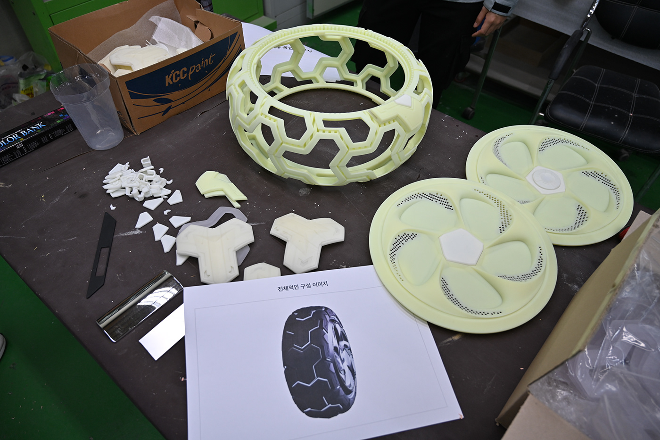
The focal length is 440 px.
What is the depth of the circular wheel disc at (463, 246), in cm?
89.3
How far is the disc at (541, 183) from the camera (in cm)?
103.3
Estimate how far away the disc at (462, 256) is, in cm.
89.3
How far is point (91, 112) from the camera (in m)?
0.976
